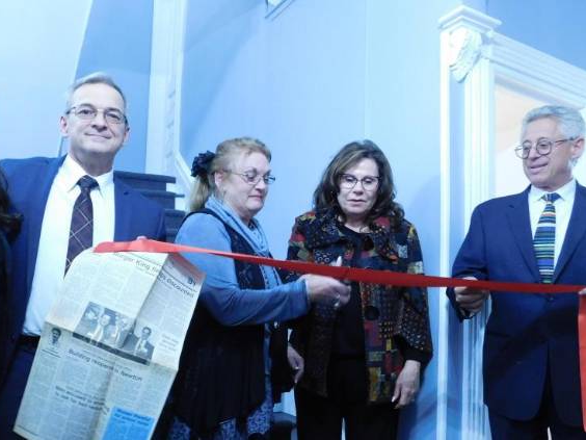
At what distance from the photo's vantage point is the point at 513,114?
4.13 meters

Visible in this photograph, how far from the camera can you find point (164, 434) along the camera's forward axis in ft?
4.54

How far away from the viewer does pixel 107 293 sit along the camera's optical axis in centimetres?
115

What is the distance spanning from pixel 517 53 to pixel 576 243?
106 centimetres

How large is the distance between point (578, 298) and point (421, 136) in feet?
2.98

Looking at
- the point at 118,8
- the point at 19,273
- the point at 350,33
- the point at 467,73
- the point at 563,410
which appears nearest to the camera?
the point at 19,273

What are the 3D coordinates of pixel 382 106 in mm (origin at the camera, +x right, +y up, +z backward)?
(433, 550, -2484)

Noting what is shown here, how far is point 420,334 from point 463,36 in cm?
119

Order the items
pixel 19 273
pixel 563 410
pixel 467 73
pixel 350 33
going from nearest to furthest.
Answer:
pixel 19 273 < pixel 563 410 < pixel 467 73 < pixel 350 33

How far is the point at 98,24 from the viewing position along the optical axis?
468 cm

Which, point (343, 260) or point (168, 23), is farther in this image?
point (168, 23)

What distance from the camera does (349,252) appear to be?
184 centimetres

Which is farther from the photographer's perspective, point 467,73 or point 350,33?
point 350,33

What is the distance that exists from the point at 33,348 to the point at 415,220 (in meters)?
1.63

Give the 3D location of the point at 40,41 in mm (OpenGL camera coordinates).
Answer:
(-2254, 1593, -4335)

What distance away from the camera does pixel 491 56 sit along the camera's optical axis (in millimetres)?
2200

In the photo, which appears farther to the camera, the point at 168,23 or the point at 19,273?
the point at 168,23

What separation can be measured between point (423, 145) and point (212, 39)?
264 centimetres

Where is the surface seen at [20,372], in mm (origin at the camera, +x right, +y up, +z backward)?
(-688, -386, -1224)

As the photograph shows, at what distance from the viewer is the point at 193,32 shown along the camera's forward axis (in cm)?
448

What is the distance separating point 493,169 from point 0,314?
6.21 feet

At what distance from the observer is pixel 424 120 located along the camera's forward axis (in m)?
2.24

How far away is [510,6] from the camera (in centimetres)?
236
